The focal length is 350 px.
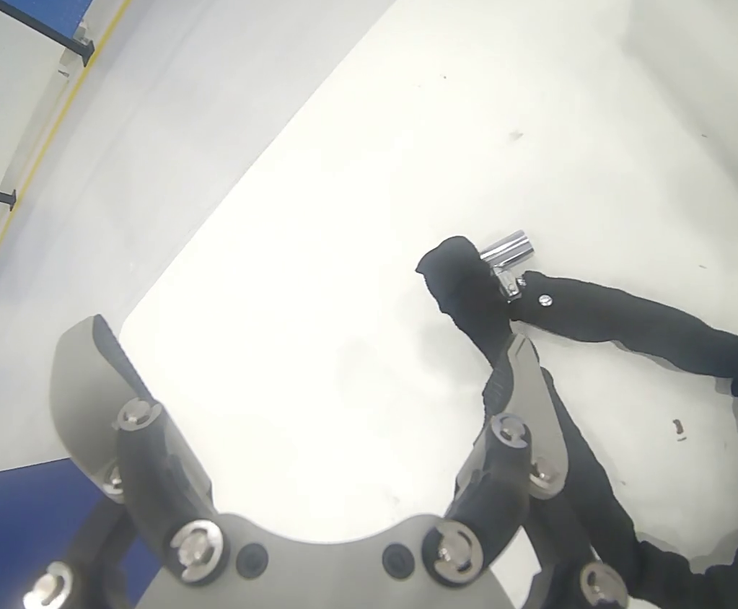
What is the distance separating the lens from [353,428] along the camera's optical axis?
285 mm

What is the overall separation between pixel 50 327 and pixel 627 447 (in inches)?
113.02

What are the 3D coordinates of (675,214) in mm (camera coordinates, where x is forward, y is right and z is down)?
(211, 178, -52)

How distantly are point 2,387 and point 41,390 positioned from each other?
0.875 m

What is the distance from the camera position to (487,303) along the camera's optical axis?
20.6 centimetres

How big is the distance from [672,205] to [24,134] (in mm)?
3742

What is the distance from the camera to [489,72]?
27.1 centimetres

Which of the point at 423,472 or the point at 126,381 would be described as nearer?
the point at 126,381

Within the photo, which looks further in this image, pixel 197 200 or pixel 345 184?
pixel 197 200

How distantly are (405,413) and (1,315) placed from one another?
12.697 feet

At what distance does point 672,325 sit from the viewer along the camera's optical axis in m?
0.195

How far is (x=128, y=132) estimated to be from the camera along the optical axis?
176.8cm

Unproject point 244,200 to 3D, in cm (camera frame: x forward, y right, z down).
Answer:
(37.2, -13.6, -11.5)

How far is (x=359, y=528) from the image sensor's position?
0.884ft

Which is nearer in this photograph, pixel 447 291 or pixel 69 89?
pixel 447 291

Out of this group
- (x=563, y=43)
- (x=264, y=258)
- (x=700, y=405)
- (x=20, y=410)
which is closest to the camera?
(x=700, y=405)

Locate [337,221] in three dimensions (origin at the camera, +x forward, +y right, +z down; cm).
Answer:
(31.6, -2.9, -7.5)

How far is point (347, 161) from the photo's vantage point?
318 millimetres

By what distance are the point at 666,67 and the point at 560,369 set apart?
19.9 cm

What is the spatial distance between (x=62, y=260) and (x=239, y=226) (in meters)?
2.459

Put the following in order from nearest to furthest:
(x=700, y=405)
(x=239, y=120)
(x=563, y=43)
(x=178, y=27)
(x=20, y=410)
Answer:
(x=700, y=405)
(x=563, y=43)
(x=239, y=120)
(x=178, y=27)
(x=20, y=410)

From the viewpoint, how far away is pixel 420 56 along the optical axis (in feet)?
0.979

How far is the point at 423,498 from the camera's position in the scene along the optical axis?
252 mm
